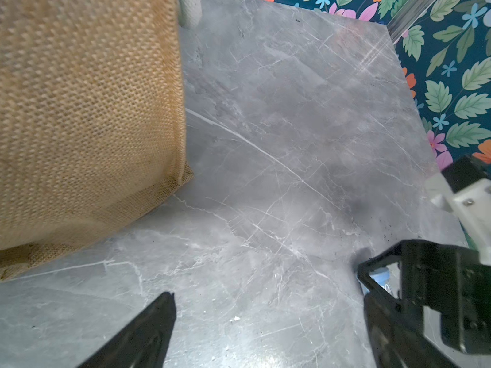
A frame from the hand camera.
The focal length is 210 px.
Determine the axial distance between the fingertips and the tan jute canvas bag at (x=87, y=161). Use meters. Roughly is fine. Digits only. 0.04
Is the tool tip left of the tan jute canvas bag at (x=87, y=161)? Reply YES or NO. NO
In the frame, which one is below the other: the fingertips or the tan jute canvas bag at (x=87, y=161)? the fingertips
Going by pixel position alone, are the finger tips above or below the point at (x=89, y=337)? above
